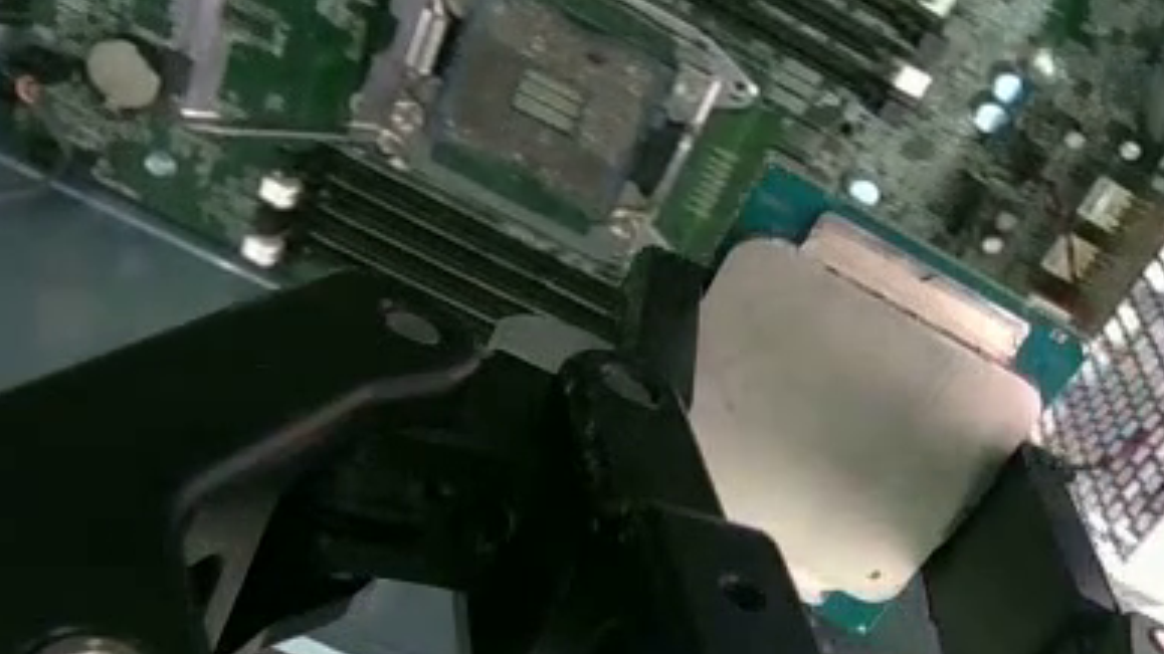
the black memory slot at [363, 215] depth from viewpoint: 14.3 in
